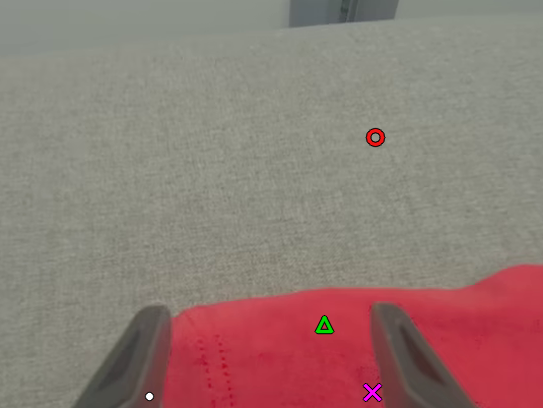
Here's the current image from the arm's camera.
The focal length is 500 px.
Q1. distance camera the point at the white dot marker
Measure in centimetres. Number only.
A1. 8.3

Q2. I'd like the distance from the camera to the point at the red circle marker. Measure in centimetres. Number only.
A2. 20.5

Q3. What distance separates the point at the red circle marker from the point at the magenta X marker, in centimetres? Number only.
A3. 10.9

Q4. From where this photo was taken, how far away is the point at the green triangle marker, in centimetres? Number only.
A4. 14.2

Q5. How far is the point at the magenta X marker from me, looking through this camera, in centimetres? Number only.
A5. 13.1

